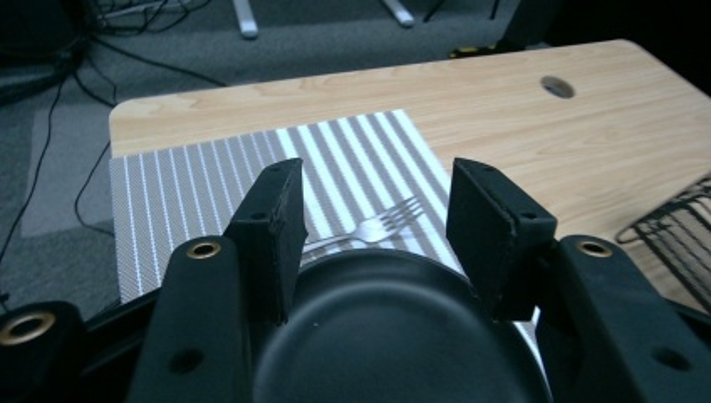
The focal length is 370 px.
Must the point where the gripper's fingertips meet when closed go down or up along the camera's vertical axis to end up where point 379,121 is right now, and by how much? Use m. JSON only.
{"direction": "up", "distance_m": 0.085}

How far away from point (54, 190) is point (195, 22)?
0.97 m

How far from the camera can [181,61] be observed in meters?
1.44

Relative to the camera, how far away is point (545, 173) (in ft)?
1.31

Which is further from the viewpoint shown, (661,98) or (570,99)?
(661,98)

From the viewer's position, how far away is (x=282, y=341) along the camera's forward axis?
0.25 metres

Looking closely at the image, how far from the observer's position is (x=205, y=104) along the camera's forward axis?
38.3 centimetres

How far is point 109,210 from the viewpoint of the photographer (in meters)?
1.01

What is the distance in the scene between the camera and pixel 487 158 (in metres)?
0.40

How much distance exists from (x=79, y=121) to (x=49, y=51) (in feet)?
1.13

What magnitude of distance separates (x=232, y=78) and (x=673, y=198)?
143.0 centimetres

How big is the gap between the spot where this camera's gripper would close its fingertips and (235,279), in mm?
53

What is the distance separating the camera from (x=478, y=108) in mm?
449

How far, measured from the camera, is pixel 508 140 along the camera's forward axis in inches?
16.64

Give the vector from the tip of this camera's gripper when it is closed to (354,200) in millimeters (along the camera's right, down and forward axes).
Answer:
(-6, 4, 230)

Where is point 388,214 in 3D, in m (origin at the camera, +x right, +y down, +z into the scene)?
(0.030, 0.011, 0.335)

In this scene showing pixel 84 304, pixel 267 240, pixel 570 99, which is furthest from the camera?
pixel 84 304

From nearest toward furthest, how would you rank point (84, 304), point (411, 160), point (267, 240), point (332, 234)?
point (267, 240) < point (332, 234) < point (411, 160) < point (84, 304)

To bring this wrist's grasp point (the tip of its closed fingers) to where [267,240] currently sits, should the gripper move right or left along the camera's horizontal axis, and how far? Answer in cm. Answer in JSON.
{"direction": "left", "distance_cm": 2.3}

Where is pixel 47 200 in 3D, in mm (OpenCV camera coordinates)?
(-852, -3, 998)

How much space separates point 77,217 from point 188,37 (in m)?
0.92

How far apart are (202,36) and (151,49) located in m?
0.21

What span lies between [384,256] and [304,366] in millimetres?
96

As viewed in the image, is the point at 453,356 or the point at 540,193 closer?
the point at 453,356

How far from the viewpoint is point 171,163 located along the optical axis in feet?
1.09

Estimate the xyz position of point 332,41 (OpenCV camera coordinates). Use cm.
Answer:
(-10.5, -73.6, 166.3)

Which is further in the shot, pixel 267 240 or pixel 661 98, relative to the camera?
pixel 661 98
